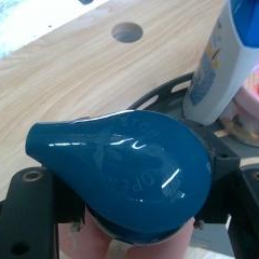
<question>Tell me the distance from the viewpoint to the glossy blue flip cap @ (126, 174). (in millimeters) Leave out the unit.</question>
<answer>69</answer>
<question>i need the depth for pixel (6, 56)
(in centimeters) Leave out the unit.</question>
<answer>34.3</answer>
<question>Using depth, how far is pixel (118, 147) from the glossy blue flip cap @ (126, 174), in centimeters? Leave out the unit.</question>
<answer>0.8</answer>
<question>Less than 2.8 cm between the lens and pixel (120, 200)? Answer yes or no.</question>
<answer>No</answer>
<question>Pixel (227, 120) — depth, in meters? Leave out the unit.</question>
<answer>0.278</answer>
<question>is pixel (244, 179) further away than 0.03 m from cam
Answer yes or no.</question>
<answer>Yes</answer>
